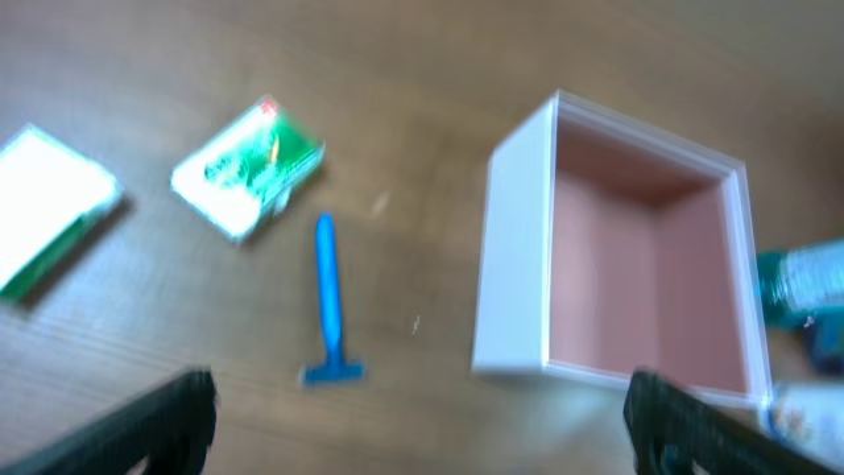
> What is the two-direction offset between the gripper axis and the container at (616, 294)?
18.1cm right and 14.9cm down
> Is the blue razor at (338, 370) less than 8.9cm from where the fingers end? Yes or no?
no
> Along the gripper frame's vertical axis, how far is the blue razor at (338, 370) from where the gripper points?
13.2cm down
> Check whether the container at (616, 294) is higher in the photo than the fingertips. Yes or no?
yes
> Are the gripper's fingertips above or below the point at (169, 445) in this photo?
above
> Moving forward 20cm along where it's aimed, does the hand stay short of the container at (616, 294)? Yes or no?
yes
